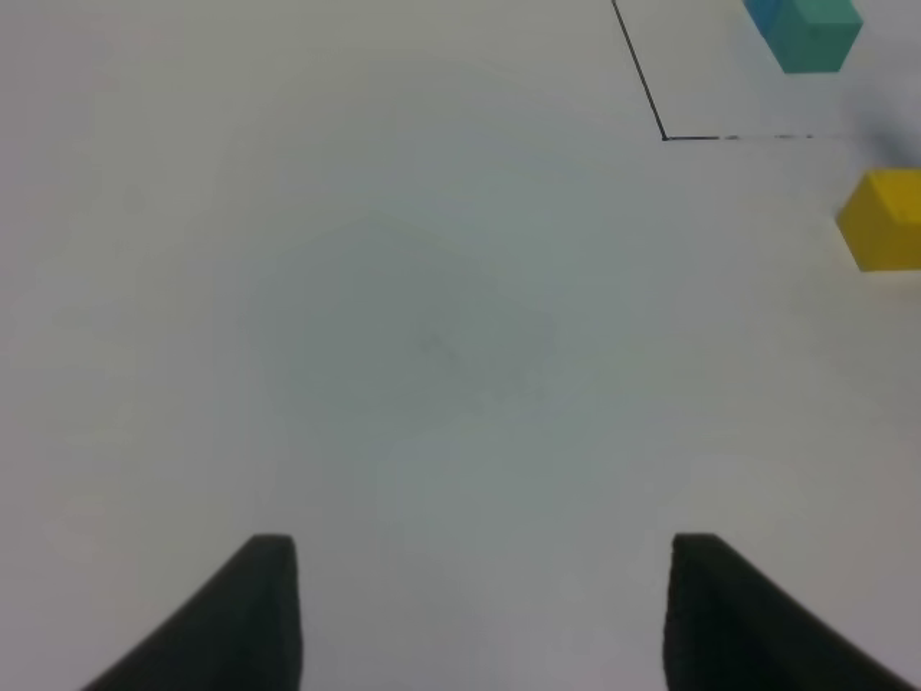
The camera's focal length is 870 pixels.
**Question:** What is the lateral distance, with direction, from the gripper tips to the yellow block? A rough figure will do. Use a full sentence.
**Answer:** For the fingers to line up with the yellow block, the hand should shift 22 centimetres to the right.

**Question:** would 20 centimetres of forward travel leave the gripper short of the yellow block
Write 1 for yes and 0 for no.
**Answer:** 1

